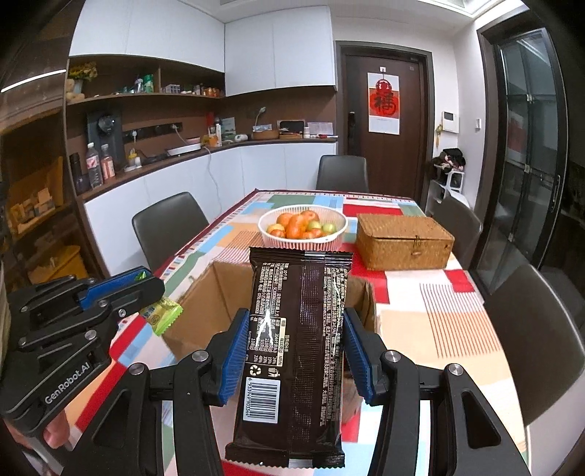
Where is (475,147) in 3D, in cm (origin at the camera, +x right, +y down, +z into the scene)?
(153.6, -89.3, 131.2)

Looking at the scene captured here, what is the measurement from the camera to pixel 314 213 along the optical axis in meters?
0.727

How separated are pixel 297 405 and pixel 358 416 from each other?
244 millimetres

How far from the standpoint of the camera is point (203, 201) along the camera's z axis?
4.928 feet

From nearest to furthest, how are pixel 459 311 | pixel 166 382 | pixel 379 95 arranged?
pixel 166 382 < pixel 459 311 < pixel 379 95

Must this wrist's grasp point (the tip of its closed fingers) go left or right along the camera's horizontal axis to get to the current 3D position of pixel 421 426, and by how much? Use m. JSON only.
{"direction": "right", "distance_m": 0.179}

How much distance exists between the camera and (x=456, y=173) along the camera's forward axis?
1601 mm

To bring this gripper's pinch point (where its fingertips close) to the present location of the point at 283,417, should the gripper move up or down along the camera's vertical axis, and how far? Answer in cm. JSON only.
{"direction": "down", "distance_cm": 3.9}

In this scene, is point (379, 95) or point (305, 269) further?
point (379, 95)

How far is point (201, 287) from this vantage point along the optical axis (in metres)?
0.298

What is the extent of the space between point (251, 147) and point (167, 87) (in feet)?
3.224

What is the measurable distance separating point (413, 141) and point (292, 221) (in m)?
2.092

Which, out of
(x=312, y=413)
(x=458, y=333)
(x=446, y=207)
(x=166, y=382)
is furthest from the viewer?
(x=446, y=207)

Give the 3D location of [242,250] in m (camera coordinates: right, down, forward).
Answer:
(-0.159, -0.005, 0.656)

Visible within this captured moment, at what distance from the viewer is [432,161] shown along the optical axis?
1.806 m

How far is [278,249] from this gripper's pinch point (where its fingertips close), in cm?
4.0

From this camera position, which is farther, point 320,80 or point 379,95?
point 379,95

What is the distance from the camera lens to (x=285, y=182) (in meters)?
2.025

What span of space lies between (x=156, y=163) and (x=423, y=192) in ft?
7.882

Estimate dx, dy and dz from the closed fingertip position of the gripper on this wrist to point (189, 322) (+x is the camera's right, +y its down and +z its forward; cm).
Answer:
(-14.3, 5.7, 13.7)

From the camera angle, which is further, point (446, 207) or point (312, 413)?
point (446, 207)

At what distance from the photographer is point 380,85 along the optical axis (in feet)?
5.655

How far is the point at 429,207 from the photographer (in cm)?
201.8

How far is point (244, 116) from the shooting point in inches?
79.46

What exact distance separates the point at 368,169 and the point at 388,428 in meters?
2.508

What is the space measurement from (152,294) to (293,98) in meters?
2.292

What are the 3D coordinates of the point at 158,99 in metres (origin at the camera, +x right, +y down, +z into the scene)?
(-1.027, -1.135, 1.156)
